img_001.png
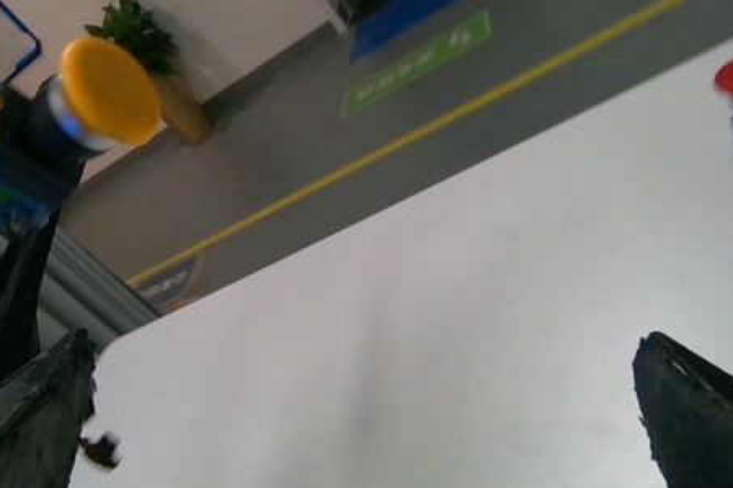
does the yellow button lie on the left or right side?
left
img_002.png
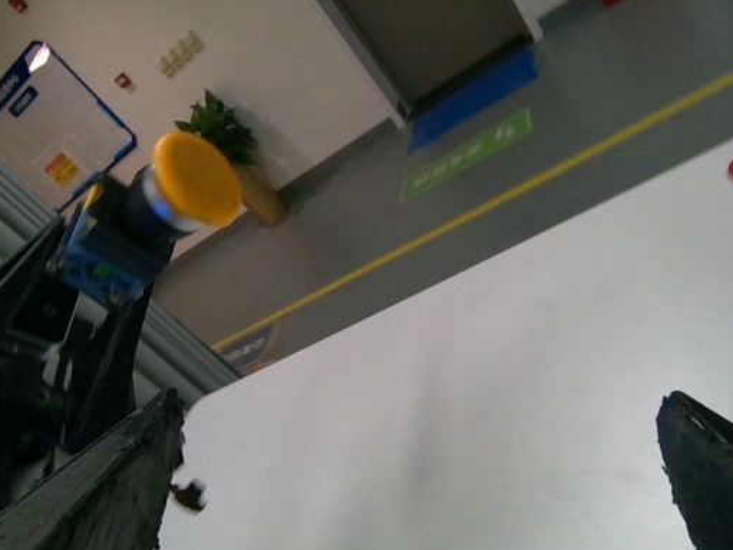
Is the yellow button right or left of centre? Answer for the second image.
left
